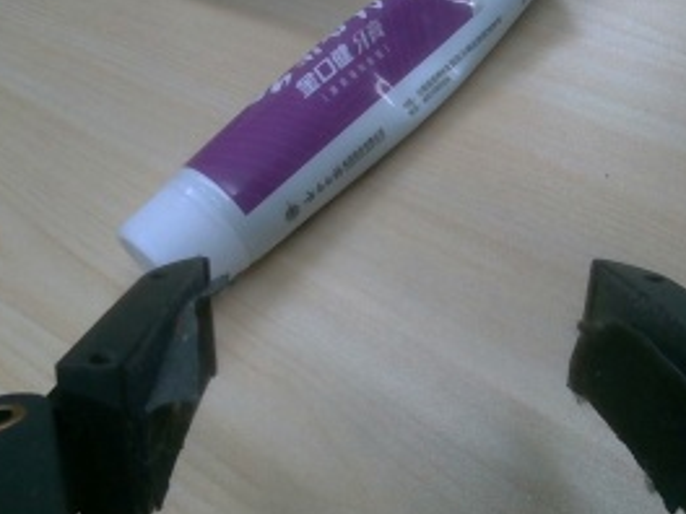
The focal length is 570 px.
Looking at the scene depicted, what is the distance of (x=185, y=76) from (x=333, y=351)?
11.9 centimetres

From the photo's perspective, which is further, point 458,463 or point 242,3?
point 242,3

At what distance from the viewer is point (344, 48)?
0.154 meters

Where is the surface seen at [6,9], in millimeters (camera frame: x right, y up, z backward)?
(-141, 104, -234)

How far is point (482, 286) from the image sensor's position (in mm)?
144

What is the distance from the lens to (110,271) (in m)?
0.157

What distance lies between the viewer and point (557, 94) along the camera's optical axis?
0.178 meters

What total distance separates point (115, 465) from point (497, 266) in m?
0.107

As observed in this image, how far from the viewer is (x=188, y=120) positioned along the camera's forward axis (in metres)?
0.187

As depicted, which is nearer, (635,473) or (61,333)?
(635,473)

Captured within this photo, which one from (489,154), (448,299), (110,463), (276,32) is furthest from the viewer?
(276,32)

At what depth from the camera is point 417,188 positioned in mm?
163

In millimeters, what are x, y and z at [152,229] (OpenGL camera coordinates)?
(-44, 6, -129)

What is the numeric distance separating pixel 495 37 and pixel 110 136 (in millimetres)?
129

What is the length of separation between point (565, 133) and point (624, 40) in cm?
5.0

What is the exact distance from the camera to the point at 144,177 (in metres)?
0.175

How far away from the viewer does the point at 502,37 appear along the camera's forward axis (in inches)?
7.65

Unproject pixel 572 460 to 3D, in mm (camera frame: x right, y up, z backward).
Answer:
(49, -44, -120)

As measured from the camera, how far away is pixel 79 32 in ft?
0.721

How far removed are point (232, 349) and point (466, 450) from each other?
61 millimetres

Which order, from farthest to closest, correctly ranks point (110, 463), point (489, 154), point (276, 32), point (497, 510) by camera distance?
point (276, 32) → point (489, 154) → point (497, 510) → point (110, 463)

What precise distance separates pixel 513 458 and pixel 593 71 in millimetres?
128

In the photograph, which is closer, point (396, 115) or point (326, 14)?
point (396, 115)
